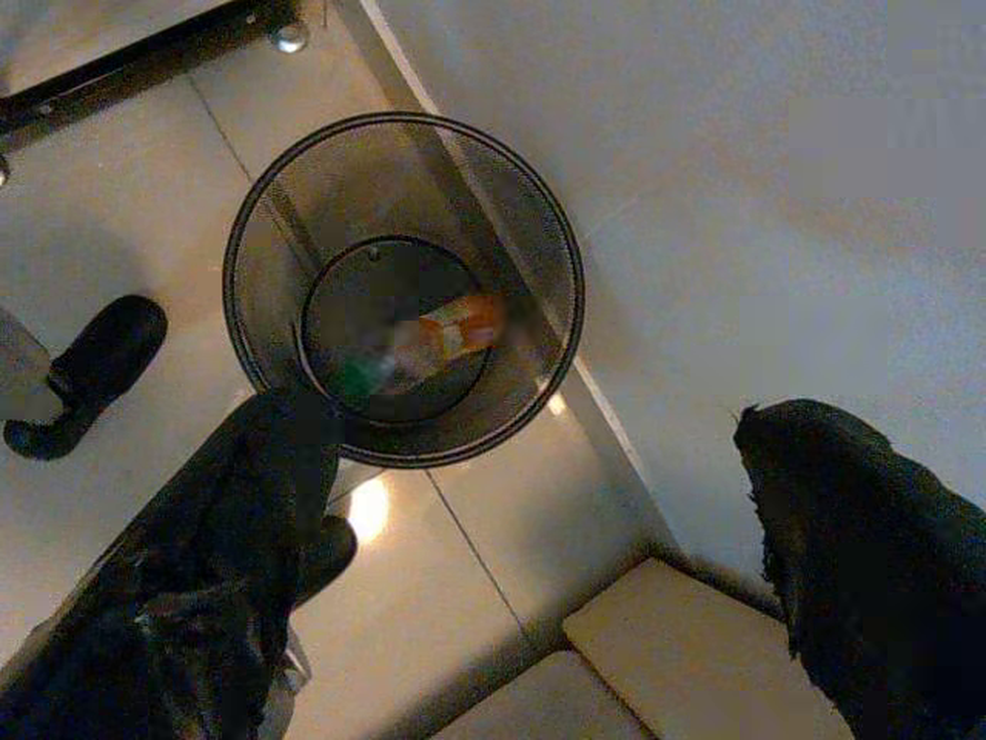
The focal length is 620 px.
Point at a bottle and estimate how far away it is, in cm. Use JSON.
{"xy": [464, 327], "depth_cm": 66.2}
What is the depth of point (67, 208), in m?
0.616
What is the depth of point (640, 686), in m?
0.554
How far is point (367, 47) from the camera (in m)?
0.643
